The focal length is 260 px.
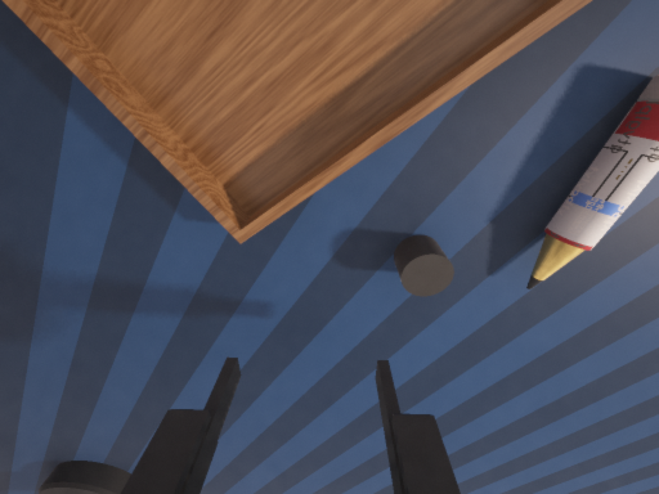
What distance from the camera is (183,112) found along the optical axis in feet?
0.342

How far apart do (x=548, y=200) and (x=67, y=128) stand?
21.2cm

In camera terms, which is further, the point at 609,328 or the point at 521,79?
the point at 609,328

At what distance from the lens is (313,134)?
0.107 m

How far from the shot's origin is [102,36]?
9.3 centimetres

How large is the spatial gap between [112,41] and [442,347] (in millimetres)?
217

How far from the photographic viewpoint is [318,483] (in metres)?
0.274

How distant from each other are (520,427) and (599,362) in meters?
0.084

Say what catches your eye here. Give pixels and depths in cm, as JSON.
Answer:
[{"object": "marker", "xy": [604, 187], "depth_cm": 10.2}, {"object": "cap", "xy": [422, 265], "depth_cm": 11.7}]

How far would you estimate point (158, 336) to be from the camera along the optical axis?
0.564 ft

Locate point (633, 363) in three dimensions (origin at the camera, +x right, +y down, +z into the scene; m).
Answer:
(0.198, 0.076, 0.172)

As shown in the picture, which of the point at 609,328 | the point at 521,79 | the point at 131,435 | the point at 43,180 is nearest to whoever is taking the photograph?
the point at 521,79

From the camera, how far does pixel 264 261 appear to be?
141 millimetres

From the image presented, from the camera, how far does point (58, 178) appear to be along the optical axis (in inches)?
4.79

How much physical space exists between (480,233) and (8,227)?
0.238 m

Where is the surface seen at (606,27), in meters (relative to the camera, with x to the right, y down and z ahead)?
(0.095, -0.075, 0.090)

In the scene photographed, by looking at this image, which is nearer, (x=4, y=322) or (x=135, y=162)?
(x=135, y=162)

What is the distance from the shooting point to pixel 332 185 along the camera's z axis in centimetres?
12.0
